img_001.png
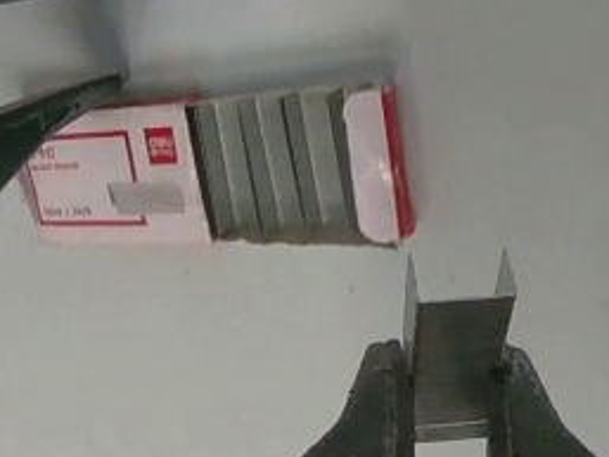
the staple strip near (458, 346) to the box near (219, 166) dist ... 133 millimeters
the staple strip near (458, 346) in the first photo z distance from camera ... 129 millimeters
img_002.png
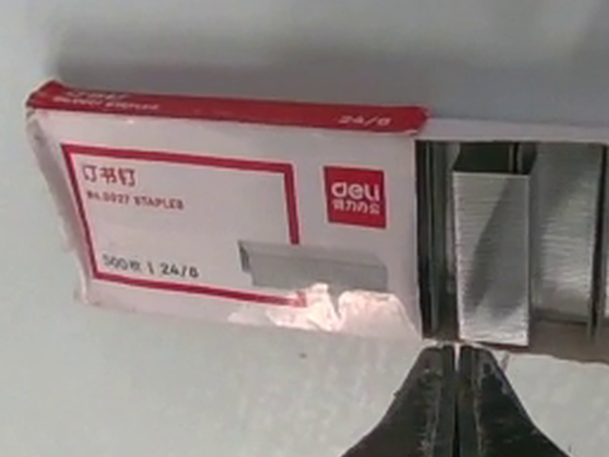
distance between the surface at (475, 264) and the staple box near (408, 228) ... 12 millimeters
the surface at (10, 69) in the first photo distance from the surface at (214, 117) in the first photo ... 79 millimeters
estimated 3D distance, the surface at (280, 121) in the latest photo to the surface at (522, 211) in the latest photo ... 41 millimeters
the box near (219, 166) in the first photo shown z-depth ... 250 millimeters
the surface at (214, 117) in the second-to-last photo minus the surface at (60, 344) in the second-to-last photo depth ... -70 millimeters
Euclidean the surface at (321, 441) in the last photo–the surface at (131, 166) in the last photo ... 69 millimeters
